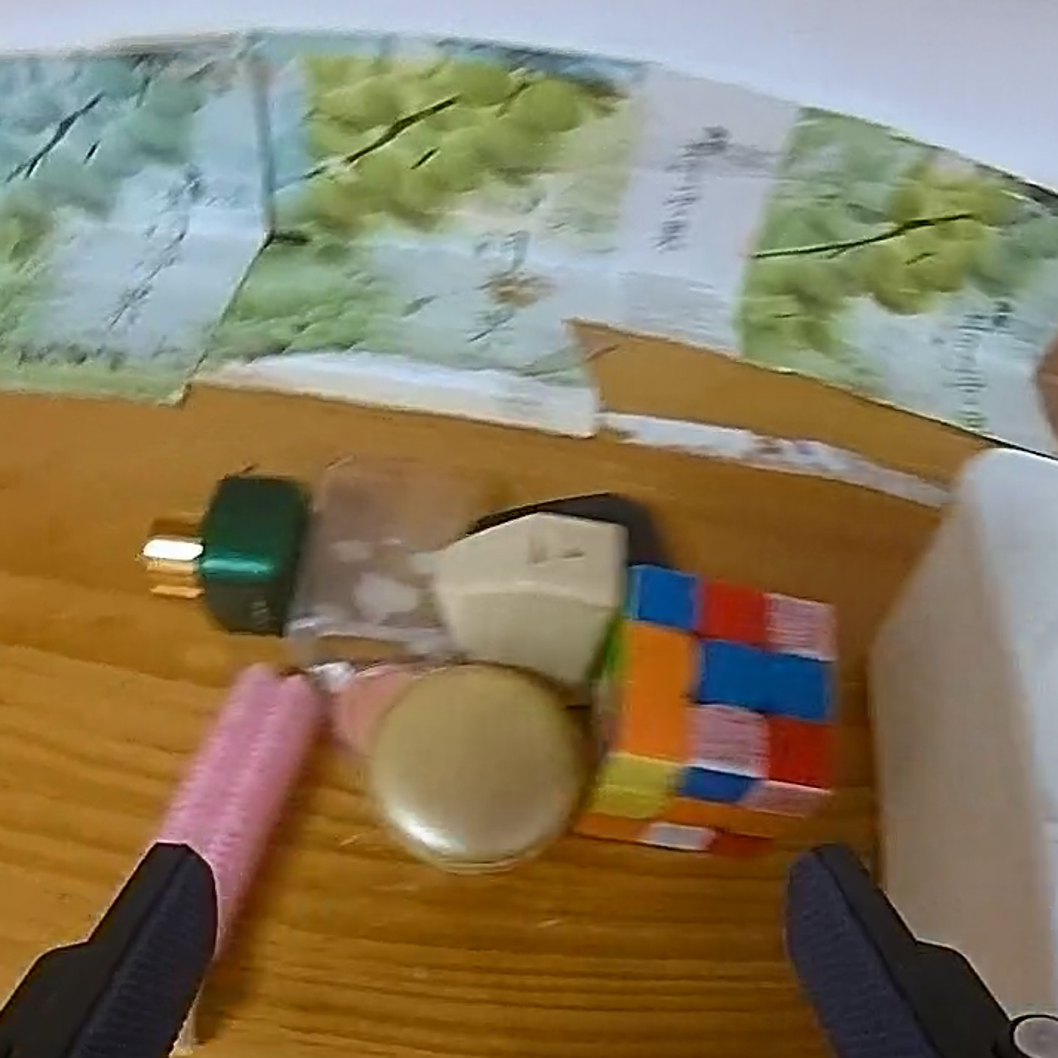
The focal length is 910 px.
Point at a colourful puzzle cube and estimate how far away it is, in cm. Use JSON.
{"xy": [715, 686], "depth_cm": 21.7}
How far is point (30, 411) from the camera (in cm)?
31.7
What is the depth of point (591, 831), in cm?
24.6
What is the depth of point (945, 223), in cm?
32.6
